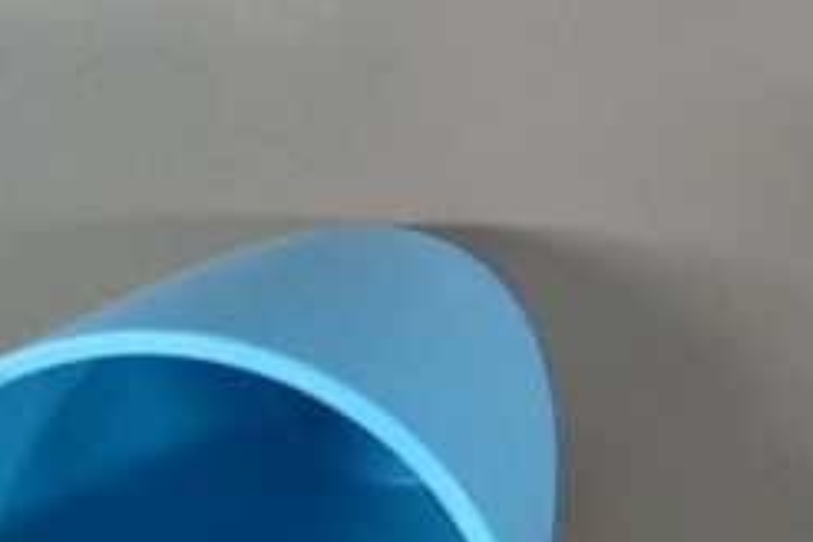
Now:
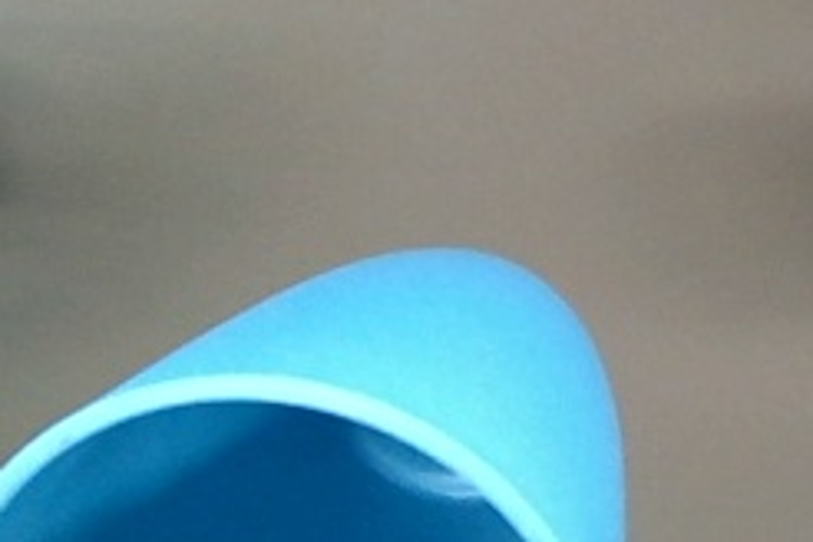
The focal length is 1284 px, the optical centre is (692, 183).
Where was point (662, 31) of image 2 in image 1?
out of view
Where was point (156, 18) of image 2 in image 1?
out of view
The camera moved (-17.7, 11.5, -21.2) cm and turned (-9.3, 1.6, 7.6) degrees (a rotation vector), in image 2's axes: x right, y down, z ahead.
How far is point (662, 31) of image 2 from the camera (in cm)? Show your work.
In image 1: out of view, so can't triangulate
Depth ~ 47.3 cm
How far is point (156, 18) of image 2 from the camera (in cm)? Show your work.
In image 1: out of view, so can't triangulate
Depth ~ 46.5 cm
